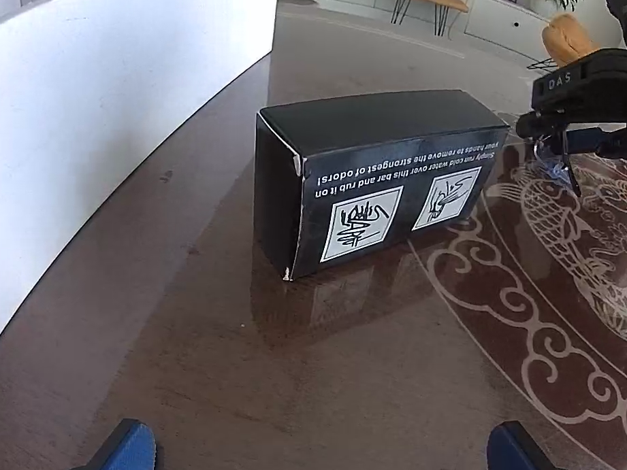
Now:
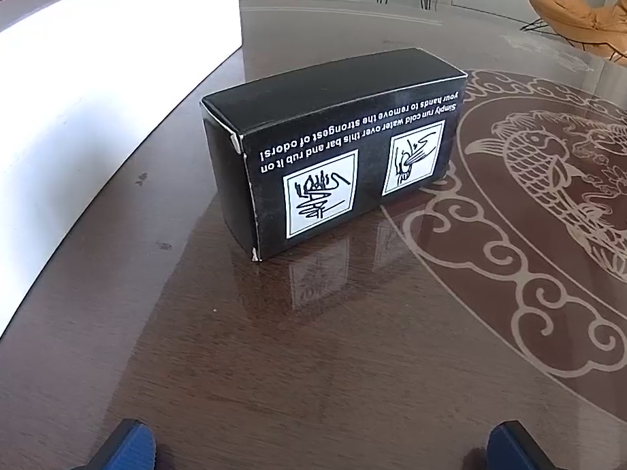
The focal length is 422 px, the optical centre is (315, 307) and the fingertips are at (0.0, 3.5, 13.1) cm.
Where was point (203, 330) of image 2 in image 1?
[220, 341]
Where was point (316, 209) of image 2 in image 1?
[353, 238]
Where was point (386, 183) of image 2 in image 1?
[418, 220]
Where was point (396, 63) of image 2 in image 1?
[446, 104]
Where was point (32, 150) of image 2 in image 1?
[65, 131]
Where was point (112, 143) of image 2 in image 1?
[142, 135]
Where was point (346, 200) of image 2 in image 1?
[380, 232]
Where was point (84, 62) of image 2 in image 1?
[127, 47]
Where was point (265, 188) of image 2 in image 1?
[315, 212]
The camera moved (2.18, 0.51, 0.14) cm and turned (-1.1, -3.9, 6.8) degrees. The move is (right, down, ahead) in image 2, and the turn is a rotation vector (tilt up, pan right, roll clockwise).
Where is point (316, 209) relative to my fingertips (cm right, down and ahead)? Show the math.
Same point in image 1: (353, 238)
Lens distortion: small
Without the rotation = (353, 238) rotated by (1.1, 3.9, -6.8) degrees = (373, 223)
Shift in x = 373 - 316 = 57 px
Pixels from centre = 373 - 315 = 58 px
Depth = (focal length * move right - pixels from centre * move ahead) / shift = (422 * 2.18 - 58 * 0.14) / 57 = (919.96 - 8.12) / 57 = 911.84 / 57 = 16.0 cm
Right of the camera = (x - centre x) * depth / focal length = (316 - 315) * 16.0 / 422 = 0.0 cm
Down from the camera = (y - centre y) * depth / focal length = (209 - 307) * 16.0 / 422 = -3.7 cm
Offset = (right, down, depth) - fingertips = (0.0, -3.7, 16.0) - (0.0, 3.5, 13.1) = (0.0, -7.2, 2.9) cm
If I closed now, would that point be between the fingertips? no
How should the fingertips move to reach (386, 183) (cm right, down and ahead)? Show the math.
Same point in image 1: (418, 220)
Lens distortion: small
Without the rotation = (418, 220) rotated by (1.1, 3.9, -6.8) degrees = (438, 196)
Shift in x = 438 - 386 = 52 px
Pixels from centre = 438 - 315 = 123 px
Depth = (focal length * move right - pixels from centre * move ahead) / shift = (422 * 2.18 - 123 * 0.14) / 52 = (919.96 - 17.22) / 52 = 902.74 / 52 = 17.4 cm
Right of the camera ≈ 3.1 cm
Down from the camera ≈ -5.3 cm
Offset = (right, down, depth) - fingertips = (3.1, -5.3, 17.4) - (0.0, 3.5, 13.1) = (3.1, -8.8, 4.3) cm
If I closed now, would that point be between the fingertips? no
